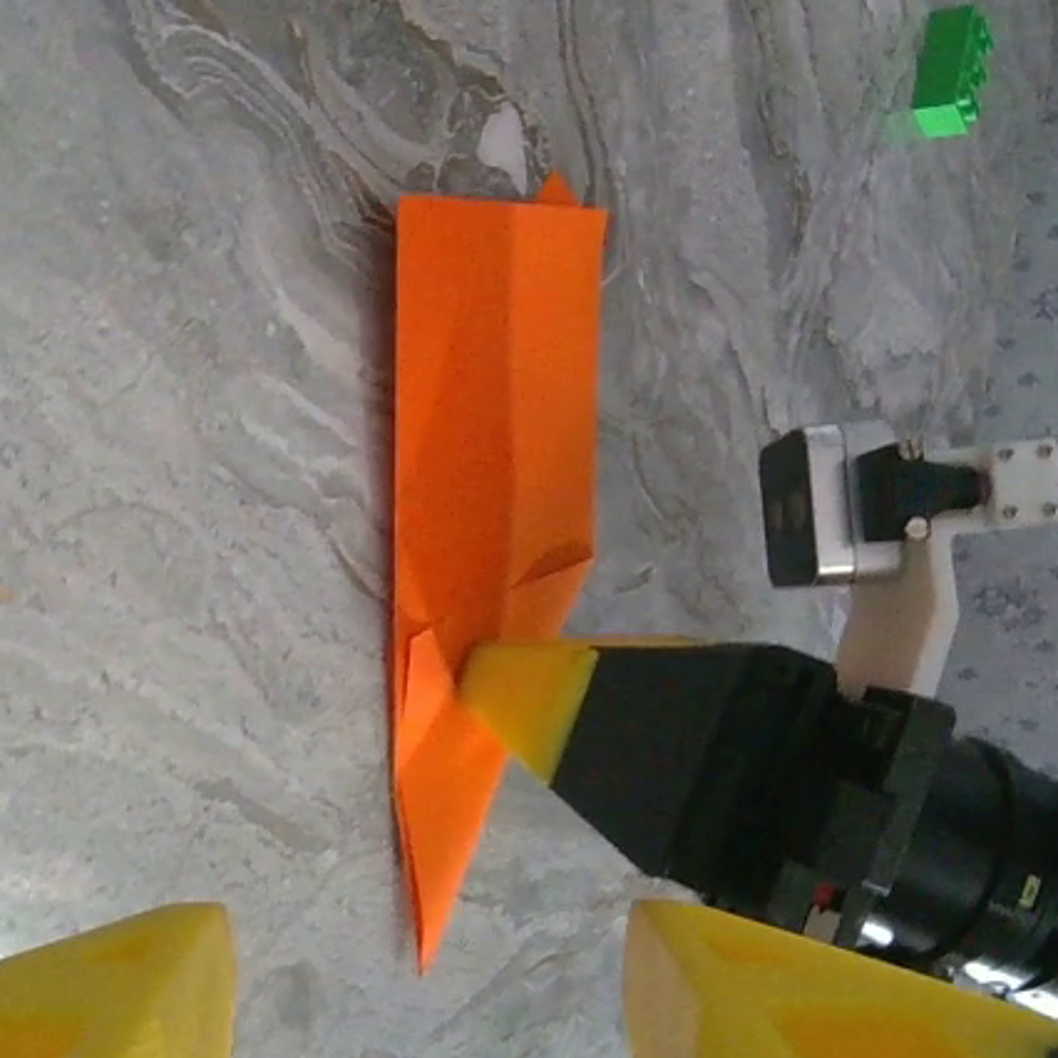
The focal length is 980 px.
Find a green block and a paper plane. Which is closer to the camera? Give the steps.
Green block: at (952, 73), depth: about 46.1 cm
Paper plane: at (488, 413), depth: about 24.5 cm
Compare the depths: 24.5 < 46.1
Closer to the camera: paper plane
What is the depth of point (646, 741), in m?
0.228
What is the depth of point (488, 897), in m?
0.292
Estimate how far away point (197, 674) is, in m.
0.194
